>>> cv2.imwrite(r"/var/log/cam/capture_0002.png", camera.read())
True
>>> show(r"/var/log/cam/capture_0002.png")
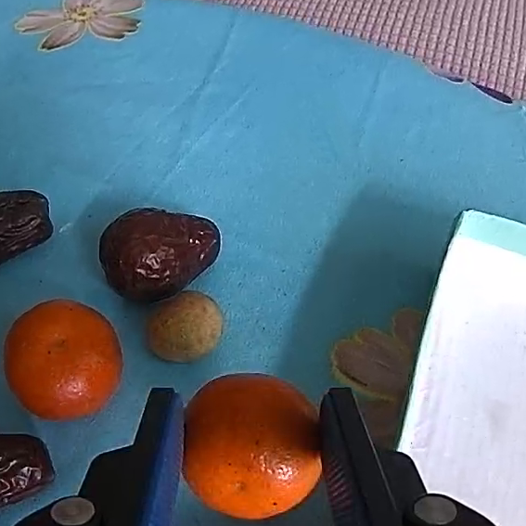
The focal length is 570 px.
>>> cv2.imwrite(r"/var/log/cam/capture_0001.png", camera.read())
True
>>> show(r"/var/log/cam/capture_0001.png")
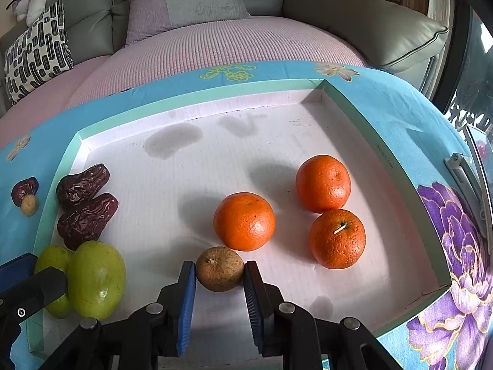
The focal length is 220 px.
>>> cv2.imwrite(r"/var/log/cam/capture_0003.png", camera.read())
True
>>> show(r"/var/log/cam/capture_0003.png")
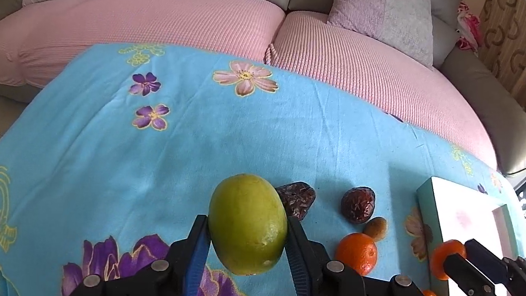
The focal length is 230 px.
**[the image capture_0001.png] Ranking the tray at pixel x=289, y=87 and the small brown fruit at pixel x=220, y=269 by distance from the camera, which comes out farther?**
the tray

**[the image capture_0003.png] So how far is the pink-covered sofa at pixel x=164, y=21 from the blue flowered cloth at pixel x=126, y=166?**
around 36.9cm

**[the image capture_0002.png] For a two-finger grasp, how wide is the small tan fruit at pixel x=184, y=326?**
around 2.6cm

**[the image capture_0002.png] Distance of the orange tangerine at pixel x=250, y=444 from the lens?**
around 11.0cm

